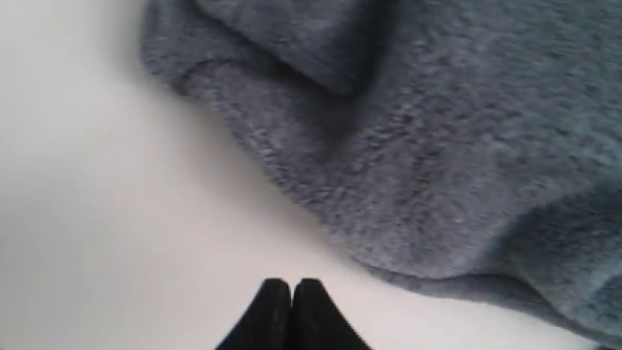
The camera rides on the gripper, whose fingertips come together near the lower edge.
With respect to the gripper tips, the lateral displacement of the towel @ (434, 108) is 1.5 inches right.
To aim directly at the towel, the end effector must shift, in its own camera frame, up.
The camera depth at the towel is 5.4 inches.
